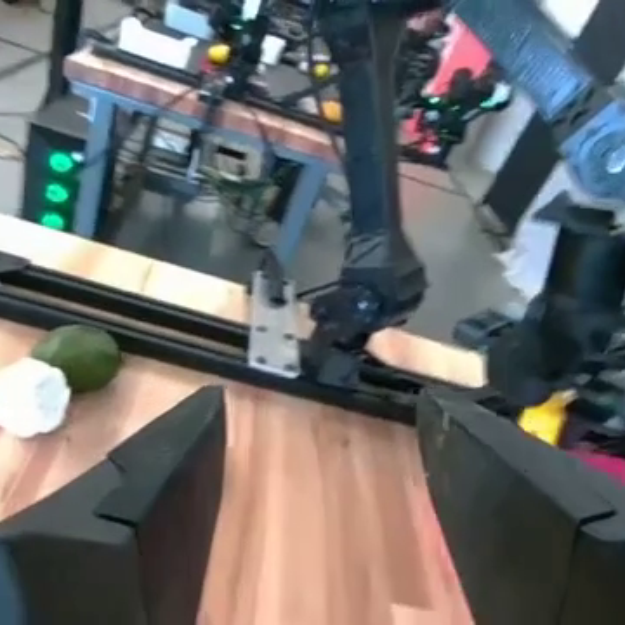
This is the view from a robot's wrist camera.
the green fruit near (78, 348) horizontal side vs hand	Left.
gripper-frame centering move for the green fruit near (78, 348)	Left: 0.175 metres, down: 0.126 metres.
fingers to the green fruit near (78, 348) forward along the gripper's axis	0.327 metres.
